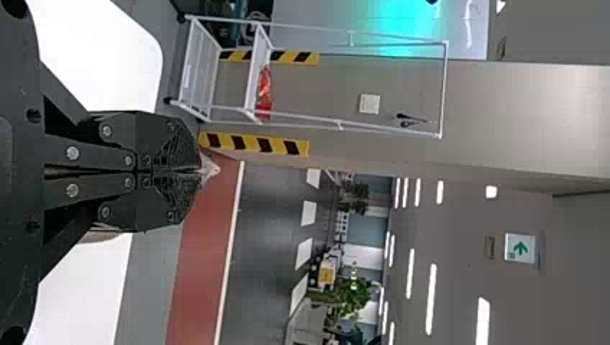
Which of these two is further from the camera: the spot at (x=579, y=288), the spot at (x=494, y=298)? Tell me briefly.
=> That's the spot at (x=494, y=298).
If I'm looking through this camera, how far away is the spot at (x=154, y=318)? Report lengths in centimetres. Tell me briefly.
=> I'd say 197 cm.
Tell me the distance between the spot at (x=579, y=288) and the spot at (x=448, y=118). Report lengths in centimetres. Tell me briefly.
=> That's roughly 151 cm.
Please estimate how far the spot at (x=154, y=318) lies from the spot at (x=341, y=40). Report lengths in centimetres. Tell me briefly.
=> Around 218 cm, point to point.
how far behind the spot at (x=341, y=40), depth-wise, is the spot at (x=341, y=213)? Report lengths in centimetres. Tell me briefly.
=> Around 1238 cm, I think.
